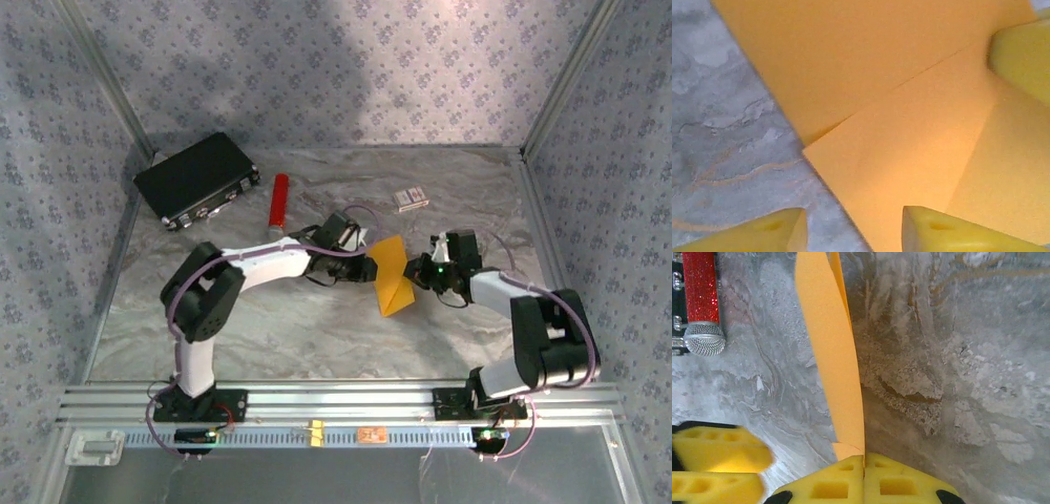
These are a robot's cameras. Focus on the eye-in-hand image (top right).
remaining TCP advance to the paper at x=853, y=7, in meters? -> 0.060 metres.
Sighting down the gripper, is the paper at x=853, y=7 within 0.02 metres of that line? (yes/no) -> No.
